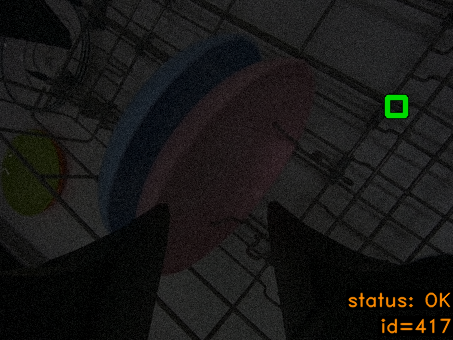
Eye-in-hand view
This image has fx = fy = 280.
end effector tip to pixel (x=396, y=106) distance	9.9 inches
